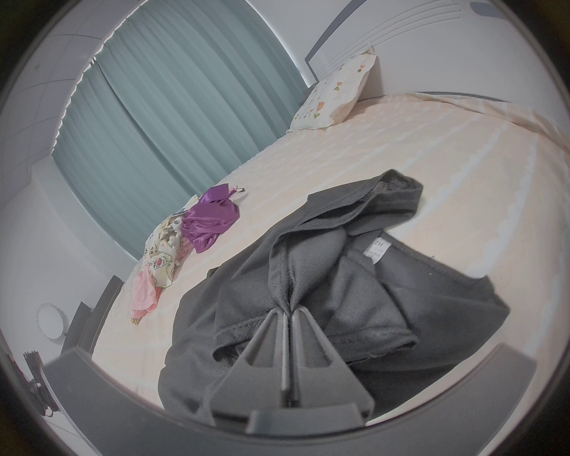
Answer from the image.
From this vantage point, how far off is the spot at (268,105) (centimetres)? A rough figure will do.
120 centimetres
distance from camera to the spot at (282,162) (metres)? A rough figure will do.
0.50 metres
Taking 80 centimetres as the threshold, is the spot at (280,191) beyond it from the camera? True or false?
False
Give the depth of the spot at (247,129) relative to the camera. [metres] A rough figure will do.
1.28 metres
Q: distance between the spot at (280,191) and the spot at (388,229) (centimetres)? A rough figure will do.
24 centimetres
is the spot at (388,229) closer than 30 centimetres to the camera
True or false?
True
